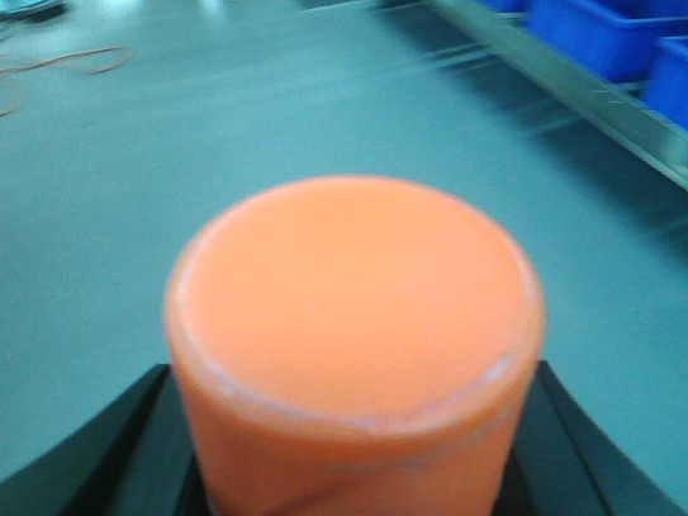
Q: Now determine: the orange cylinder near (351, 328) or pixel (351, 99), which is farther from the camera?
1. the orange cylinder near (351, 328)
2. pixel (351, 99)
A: 2. pixel (351, 99)
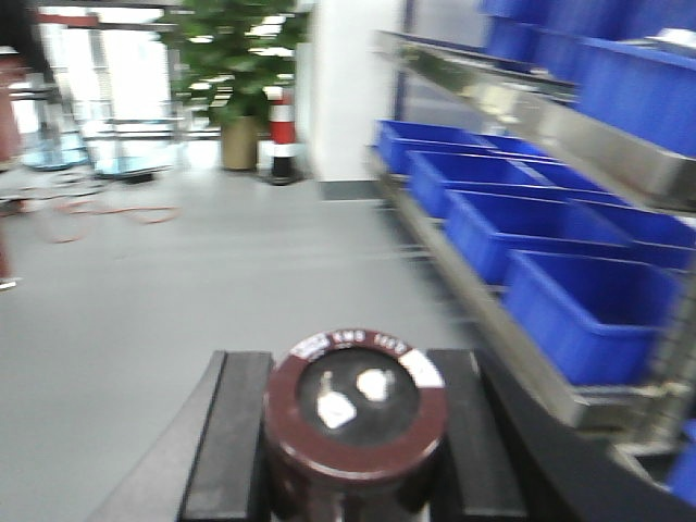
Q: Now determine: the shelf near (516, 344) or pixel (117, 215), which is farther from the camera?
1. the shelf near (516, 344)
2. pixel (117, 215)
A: 2. pixel (117, 215)
